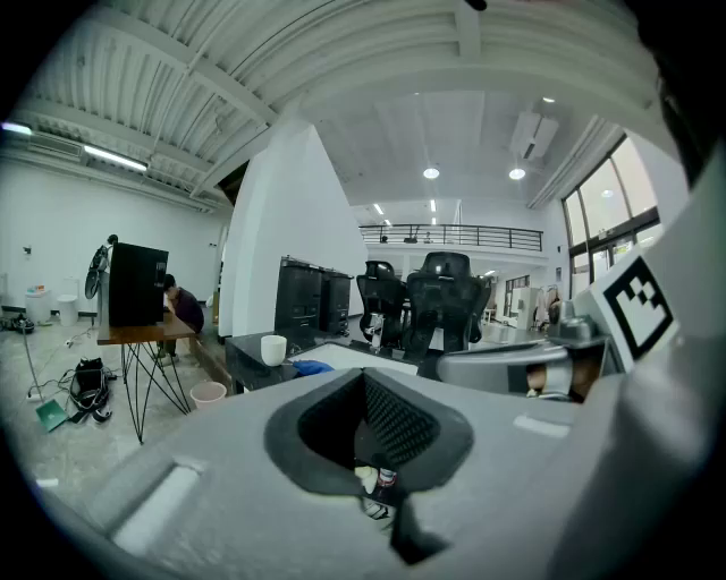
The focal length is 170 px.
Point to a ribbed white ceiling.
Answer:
(340,57)

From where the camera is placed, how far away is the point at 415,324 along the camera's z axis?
1.218m

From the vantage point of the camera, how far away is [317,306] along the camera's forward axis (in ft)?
6.108

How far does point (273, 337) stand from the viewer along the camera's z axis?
1.697 ft

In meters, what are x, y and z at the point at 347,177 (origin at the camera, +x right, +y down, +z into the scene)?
(-0.648, -4.689, 6.510)

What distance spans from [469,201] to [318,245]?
6.797 metres

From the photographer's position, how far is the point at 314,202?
8.652 feet

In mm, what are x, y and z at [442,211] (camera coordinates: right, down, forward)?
(3524, -3377, 6790)

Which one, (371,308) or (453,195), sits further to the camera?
(453,195)

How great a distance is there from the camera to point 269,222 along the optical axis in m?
1.077

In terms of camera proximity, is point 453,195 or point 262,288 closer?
point 262,288

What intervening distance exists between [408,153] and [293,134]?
5557 millimetres

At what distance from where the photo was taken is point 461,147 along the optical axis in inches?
164.87

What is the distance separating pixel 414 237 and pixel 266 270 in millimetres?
6767

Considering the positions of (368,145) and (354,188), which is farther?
(354,188)

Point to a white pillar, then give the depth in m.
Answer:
(278,227), 1.154 m

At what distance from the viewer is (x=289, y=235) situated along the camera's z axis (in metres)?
2.100

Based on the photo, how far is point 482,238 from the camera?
19.239 ft

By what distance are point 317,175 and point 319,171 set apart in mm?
124
